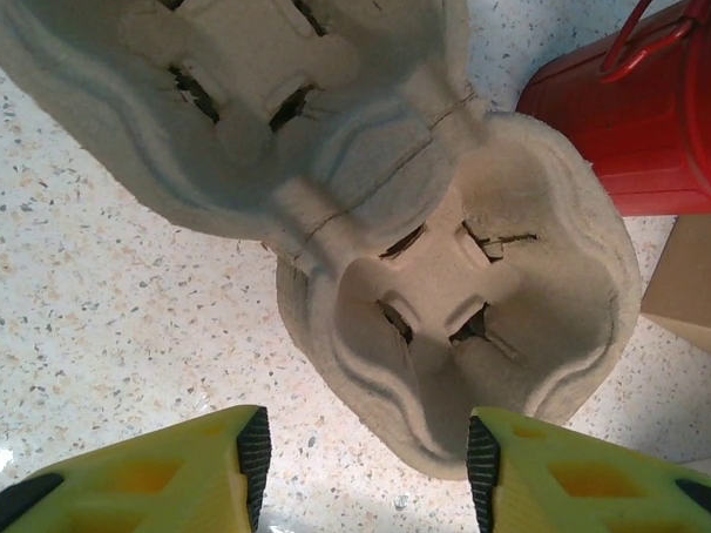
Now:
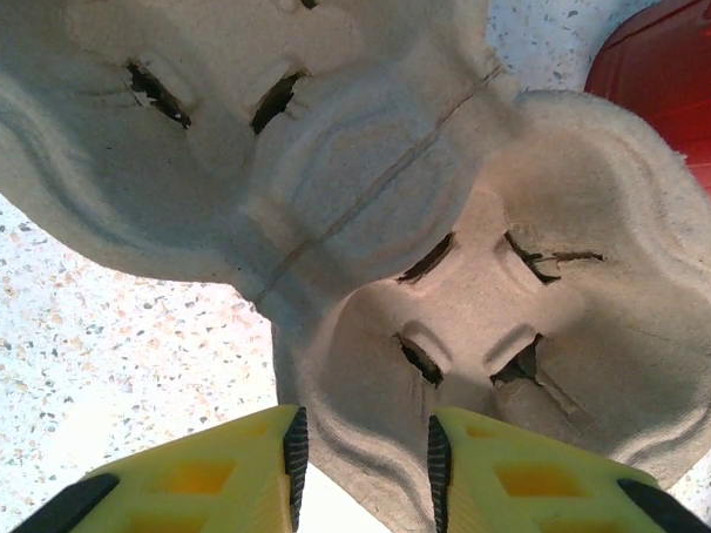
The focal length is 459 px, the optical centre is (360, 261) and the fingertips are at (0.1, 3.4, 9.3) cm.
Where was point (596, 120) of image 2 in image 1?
[536, 134]
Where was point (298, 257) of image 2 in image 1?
[328, 223]
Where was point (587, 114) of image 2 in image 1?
[530, 130]
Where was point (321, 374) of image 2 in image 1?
[335, 319]
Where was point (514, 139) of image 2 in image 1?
[480, 145]
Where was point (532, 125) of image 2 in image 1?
[494, 135]
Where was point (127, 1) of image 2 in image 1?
[172, 16]
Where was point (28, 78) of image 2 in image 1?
[123, 72]
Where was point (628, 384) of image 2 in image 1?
[552, 334]
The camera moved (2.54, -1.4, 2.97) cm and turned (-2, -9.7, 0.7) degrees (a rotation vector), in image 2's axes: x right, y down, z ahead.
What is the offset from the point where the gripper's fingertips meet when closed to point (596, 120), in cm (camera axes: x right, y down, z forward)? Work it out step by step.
Same point in image 1: (536, 134)
Lens distortion: small
With the camera's turn undone = (536, 134) rotated by (2, 9.7, -0.7) degrees = (633, 102)
Disparity in x = 633 - 596 = 37 px
Pixels from centre = 633 - 360 = 273 px
Depth = (focal length * move right - pixels from centre * move ahead) / disparity = (459 * 2.54 - 273 * 2.97) / 37 = (1165.86 - 810.81) / 37 = 355.05 / 37 = 9.6 cm
Right of the camera = (x - centre x) * depth / focal length = (596 - 360) * 9.6 / 459 = 4.9 cm
Down from the camera = (y - centre y) * depth / focal length = (120 - 261) * 9.6 / 459 = -2.9 cm
Offset = (right, down, depth) - fingertips = (4.9, -2.9, 9.6) - (0.1, 3.4, 9.3) = (4.8, -6.3, 0.3) cm
Between the fingers? no
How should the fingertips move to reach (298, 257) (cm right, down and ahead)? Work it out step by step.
Same point in image 1: (328, 223)
Lens distortion: small
With the camera's turn undone = (328, 223) rotated by (2, 9.7, -0.7) degrees = (405, 207)
Disparity in x = 405 - 298 = 107 px
Pixels from centre = 405 - 360 = 45 px
Depth = (focal length * move right - pixels from centre * move ahead) / disparity = (459 * 2.54 - 45 * 2.97) / 107 = (1165.86 - 133.65) / 107 = 1032.21 / 107 = 9.6 cm
Right of the camera = (x - centre x) * depth / focal length = (298 - 360) * 9.6 / 459 = -1.3 cm
Down from the camera = (y - centre y) * depth / focal length = (257 - 261) * 9.6 / 459 = -0.1 cm
Offset = (right, down, depth) - fingertips = (-1.3, -0.1, 9.6) - (0.1, 3.4, 9.3) = (-1.4, -3.5, 0.3) cm
Between the fingers? no
